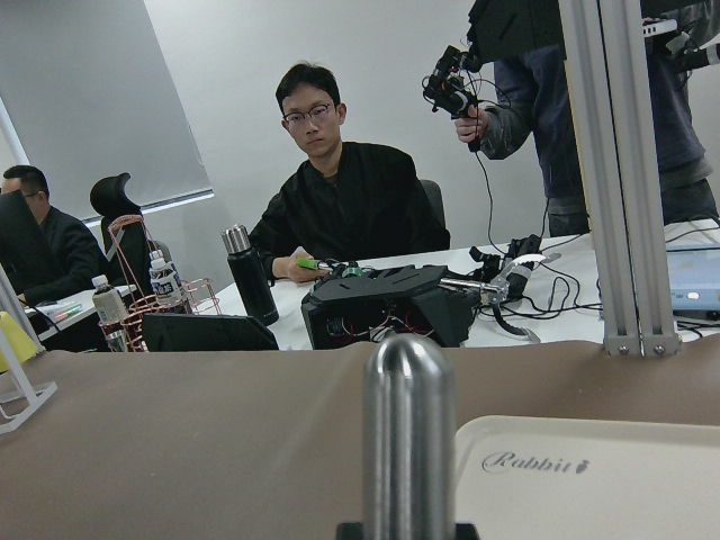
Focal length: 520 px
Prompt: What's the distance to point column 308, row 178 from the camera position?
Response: 1.708m or so.

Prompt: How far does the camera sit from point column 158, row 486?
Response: Approximately 0.562m.

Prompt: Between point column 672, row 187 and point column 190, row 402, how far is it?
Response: It's about 1.324m.

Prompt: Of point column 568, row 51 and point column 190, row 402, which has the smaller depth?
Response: That would be point column 568, row 51.

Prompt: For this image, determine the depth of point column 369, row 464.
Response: That's 0.099m.

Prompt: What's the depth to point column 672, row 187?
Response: Somewhere near 1.392m.

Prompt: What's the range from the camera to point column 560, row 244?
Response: Its depth is about 1.231m.

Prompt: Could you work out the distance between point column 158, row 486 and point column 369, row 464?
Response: Around 0.551m, point to point.

